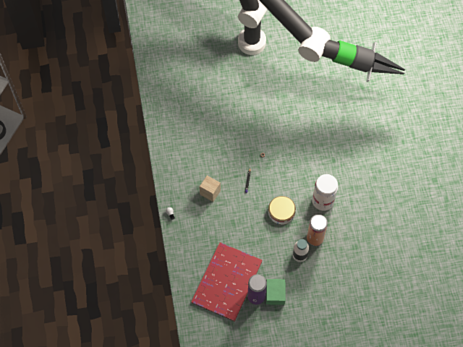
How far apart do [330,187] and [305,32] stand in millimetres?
472

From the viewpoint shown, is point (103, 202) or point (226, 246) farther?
point (103, 202)

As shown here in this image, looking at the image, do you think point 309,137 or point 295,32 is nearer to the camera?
point 295,32

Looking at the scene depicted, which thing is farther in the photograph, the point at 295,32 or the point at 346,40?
the point at 346,40

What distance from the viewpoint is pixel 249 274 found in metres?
2.86

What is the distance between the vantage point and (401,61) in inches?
125.60

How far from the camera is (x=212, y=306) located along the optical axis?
9.254 feet

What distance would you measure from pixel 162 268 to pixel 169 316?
20.5cm

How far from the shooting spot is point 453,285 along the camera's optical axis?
2859mm

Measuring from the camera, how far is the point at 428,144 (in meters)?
3.06

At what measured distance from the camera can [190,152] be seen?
3.05 m

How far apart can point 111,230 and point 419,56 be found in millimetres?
1470

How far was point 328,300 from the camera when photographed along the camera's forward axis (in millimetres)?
2840

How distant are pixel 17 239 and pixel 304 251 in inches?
59.93

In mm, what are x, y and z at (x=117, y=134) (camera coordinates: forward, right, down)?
(4079, -492, -167)

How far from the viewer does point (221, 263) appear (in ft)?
9.44

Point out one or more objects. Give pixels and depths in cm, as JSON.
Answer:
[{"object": "book", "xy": [226, 281], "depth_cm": 285.3}]

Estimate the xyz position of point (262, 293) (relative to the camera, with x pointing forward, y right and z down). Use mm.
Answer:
(2740, 89, 347)
